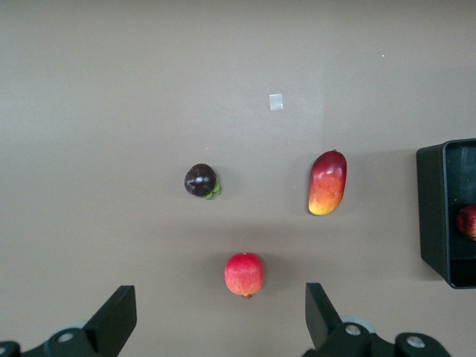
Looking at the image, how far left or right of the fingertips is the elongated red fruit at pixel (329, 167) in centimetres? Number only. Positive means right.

+16.8

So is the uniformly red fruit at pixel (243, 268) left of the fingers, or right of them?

right

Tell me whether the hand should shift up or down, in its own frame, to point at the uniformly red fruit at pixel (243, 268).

down

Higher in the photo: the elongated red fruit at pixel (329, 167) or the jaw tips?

the elongated red fruit at pixel (329, 167)

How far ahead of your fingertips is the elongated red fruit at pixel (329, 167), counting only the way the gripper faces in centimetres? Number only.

35.3

